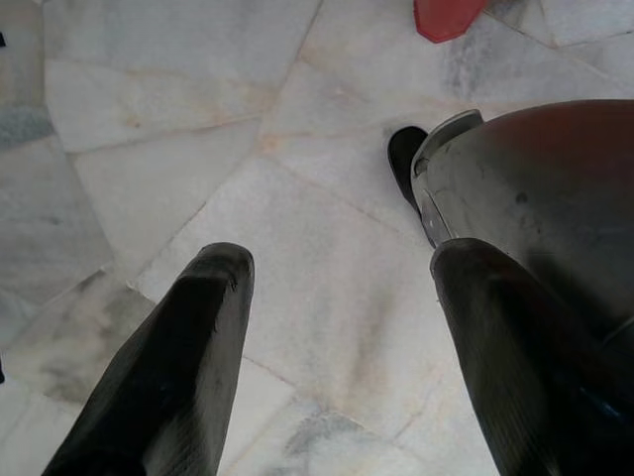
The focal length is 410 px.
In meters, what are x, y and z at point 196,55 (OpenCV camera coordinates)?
(-0.187, -0.276, 0.598)

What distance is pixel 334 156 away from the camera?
0.602 m

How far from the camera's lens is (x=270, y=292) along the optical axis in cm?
65.3

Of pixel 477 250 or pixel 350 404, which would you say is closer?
pixel 477 250

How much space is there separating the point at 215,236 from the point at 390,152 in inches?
11.89

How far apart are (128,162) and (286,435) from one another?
1.736ft

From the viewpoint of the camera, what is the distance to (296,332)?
2.163 ft

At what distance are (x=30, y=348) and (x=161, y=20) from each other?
2.057ft

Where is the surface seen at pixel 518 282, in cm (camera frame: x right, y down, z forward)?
(3.5, 0.7, 7.2)

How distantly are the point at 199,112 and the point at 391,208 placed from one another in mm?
326

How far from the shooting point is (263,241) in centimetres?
64.0

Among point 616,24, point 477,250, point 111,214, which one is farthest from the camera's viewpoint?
point 111,214

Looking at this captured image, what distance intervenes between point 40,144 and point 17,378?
0.450 m

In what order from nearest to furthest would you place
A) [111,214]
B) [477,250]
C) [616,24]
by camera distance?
1. [477,250]
2. [616,24]
3. [111,214]

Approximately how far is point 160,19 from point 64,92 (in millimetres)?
198

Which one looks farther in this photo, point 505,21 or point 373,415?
point 373,415

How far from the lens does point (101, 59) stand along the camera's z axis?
0.618 m

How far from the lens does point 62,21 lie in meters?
0.615

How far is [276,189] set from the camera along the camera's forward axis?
2.041 ft

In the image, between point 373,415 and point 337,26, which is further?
point 373,415

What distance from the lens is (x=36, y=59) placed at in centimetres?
63.4

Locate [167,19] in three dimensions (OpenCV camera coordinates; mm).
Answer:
(-229, -328, 593)

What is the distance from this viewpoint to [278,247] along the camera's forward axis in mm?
638
